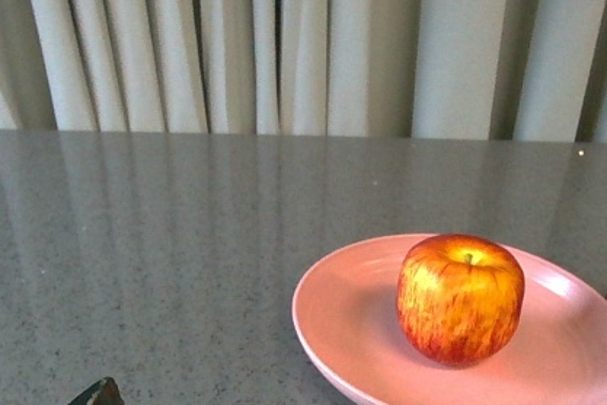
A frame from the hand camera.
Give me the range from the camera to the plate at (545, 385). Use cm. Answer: Roughly 32.1cm.
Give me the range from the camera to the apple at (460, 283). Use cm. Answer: Roughly 30.1cm.
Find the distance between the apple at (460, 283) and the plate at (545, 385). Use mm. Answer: Roughly 80mm in a straight line.
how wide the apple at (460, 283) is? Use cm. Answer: My estimate is 6.6cm.
